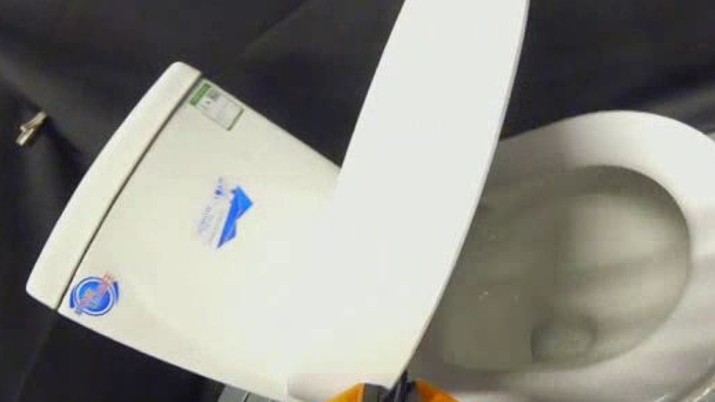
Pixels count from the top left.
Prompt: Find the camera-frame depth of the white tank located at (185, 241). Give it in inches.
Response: about 17.3 inches

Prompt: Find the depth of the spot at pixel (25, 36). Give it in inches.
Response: about 34.6 inches

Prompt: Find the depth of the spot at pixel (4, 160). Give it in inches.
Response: about 36.9 inches

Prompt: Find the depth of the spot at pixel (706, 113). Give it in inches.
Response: about 21.9 inches

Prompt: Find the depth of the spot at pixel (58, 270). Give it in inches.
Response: about 14.1 inches

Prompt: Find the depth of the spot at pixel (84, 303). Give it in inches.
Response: about 14.4 inches

